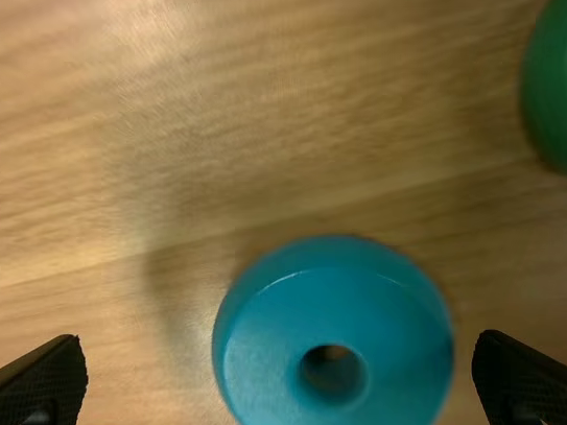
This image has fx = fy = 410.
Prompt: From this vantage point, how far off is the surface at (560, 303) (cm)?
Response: The depth is 11.4 cm.

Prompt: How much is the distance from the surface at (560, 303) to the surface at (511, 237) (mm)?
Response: Somewhere around 24 mm.

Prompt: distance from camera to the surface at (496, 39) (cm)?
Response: The depth is 9.9 cm.

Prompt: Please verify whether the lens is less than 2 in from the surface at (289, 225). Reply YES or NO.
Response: NO

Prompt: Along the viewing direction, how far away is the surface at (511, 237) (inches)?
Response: I'd estimate 4.3 in.

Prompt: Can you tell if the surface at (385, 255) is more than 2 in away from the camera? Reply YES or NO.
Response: YES

